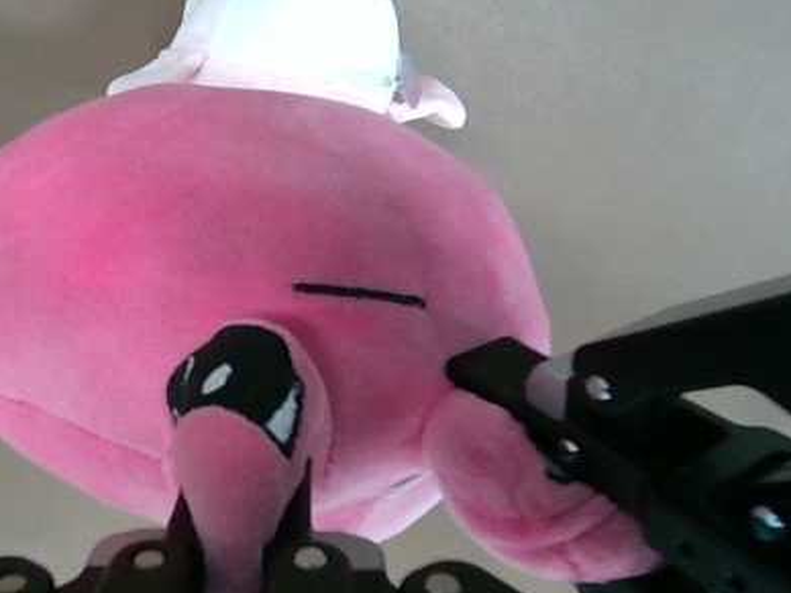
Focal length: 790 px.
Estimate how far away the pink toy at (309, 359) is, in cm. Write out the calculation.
True size ≈ 13.3 cm
Edges: (52, 470), (528, 267)
Size in the image = √((528 − 52)² + (470 − 267)²) = 517 px
Depth = focal length × true size / size in the image = 790 × 13.3 / 517 = 20.3 cm
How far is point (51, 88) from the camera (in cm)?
45.5
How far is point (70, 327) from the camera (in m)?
0.192
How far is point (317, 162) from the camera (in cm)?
19.9
